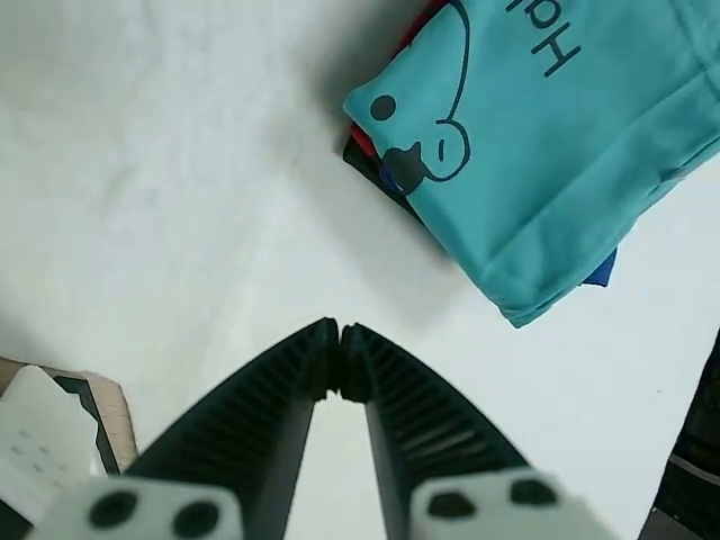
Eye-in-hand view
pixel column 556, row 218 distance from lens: 24.8 cm
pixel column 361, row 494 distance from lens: 31.3 cm
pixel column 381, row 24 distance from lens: 26.5 cm
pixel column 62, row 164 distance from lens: 22.3 cm
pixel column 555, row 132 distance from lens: 24.2 cm
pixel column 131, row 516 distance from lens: 7.0 cm
